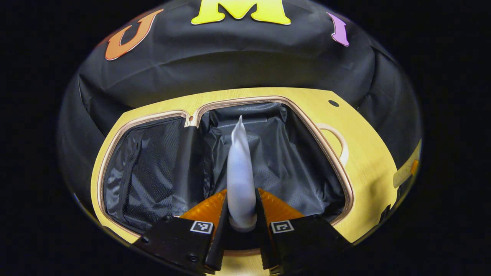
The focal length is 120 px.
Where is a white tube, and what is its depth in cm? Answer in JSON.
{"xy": [240, 172], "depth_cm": 13.3}
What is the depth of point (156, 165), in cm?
16.3
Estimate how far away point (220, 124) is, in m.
0.27
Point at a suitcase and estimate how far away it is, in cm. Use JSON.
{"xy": [322, 126], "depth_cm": 30.6}
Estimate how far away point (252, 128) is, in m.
0.27
